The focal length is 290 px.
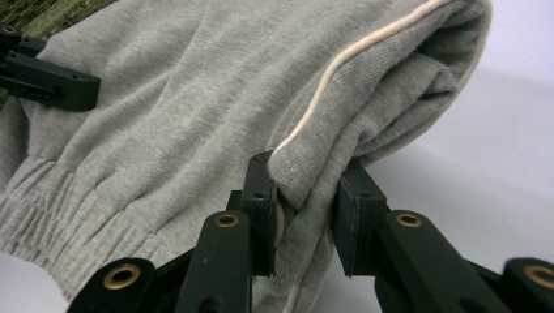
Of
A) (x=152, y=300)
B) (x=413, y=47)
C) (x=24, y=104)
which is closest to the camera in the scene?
(x=152, y=300)

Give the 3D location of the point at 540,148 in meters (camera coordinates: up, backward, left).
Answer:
(0.005, -0.160, -0.150)

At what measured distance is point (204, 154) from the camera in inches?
4.29

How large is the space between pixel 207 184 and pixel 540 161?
181 millimetres

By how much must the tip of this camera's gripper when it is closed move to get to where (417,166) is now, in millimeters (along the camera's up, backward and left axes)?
(0, -62, -78)

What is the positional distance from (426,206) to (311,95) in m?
0.115

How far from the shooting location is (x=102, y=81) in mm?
163

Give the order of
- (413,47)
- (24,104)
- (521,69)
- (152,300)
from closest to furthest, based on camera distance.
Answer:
1. (152,300)
2. (413,47)
3. (24,104)
4. (521,69)

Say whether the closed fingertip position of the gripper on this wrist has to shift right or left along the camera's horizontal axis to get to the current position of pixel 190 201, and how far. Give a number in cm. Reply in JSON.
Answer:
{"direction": "left", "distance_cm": 4.2}

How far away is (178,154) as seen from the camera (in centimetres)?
11.7

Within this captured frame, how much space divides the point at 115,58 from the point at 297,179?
0.147 m

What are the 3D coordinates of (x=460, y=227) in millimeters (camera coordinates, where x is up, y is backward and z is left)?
(-39, -153, -100)

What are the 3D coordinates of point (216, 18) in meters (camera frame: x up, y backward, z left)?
(0.073, -0.151, 0.032)

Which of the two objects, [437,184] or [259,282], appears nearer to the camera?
[259,282]

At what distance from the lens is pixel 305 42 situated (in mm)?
98

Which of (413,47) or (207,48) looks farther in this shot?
(207,48)

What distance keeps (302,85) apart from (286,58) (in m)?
0.013

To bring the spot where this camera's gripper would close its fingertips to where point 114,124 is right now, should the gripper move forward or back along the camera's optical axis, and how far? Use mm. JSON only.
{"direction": "forward", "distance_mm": 29}

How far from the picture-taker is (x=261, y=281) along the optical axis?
0.267 ft

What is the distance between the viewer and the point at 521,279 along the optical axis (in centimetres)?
5.2

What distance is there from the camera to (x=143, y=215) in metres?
0.108

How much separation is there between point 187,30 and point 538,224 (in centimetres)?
21.4

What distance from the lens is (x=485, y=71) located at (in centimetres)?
19.2

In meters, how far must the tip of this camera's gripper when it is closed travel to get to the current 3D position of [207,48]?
0.078

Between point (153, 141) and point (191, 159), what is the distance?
0.023 metres

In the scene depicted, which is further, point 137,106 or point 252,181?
point 137,106

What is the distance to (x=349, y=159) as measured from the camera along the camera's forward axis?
8.4cm
